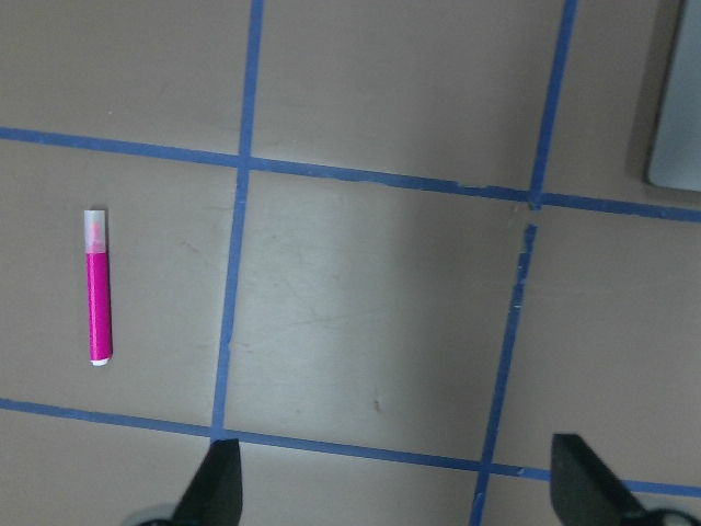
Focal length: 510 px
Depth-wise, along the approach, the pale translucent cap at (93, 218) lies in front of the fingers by 28 cm.
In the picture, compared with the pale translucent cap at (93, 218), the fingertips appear lower.
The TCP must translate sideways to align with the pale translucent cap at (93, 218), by 23 cm to the left.
